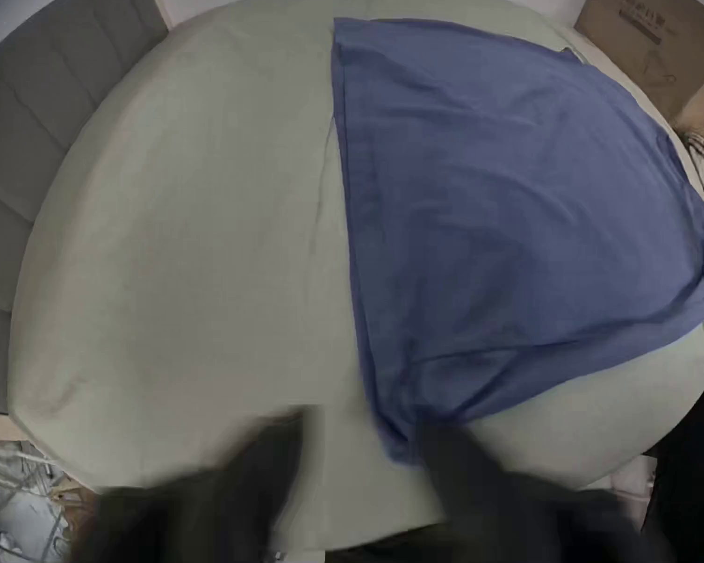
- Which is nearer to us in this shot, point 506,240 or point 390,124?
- point 506,240
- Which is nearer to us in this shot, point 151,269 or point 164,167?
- point 151,269
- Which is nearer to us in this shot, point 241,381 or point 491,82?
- point 241,381
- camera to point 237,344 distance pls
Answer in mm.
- approx. 148 mm
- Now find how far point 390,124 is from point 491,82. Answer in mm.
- approx. 164 mm
